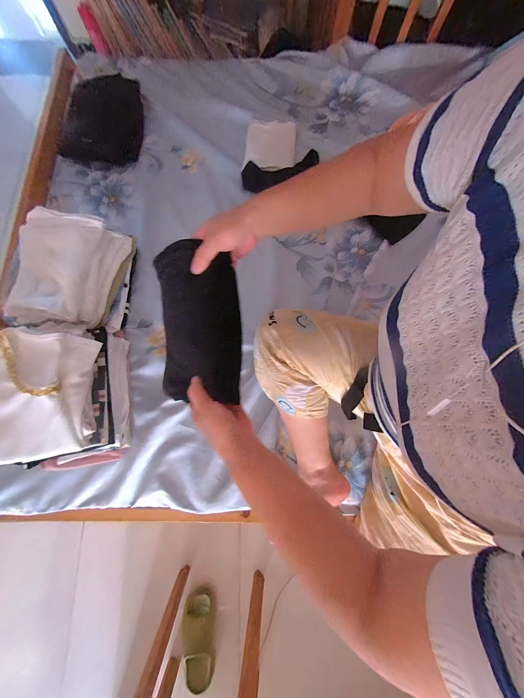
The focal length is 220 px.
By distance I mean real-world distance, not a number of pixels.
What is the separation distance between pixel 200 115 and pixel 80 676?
2.119 m

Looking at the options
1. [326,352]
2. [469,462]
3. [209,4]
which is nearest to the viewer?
[469,462]

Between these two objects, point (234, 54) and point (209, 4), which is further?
point (234, 54)

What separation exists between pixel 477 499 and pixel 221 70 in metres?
1.235

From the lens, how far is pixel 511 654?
127 mm

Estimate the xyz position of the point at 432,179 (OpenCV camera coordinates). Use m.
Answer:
(0.168, -0.166, 0.216)

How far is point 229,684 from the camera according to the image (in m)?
0.825

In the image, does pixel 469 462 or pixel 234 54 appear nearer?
pixel 469 462

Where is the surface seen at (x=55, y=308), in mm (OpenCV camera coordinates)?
(-424, -83, 453)

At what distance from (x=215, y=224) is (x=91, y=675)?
1.690 m

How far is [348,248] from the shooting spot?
2.163 ft

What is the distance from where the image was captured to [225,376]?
33.8cm

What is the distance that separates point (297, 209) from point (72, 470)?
2.416 ft

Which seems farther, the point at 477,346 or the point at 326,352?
the point at 326,352

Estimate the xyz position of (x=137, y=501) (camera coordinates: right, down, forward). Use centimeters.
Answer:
(-30.1, 37.0, 53.2)

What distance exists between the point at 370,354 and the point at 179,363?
1.174 ft

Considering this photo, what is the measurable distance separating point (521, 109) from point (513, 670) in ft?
1.131

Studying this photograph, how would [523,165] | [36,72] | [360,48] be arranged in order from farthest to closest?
[36,72], [360,48], [523,165]

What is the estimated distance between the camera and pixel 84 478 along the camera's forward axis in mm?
531

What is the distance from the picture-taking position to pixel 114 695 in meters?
0.854

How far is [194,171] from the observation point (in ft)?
2.331

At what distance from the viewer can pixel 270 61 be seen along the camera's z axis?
2.523ft

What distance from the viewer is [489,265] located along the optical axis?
0.596ft
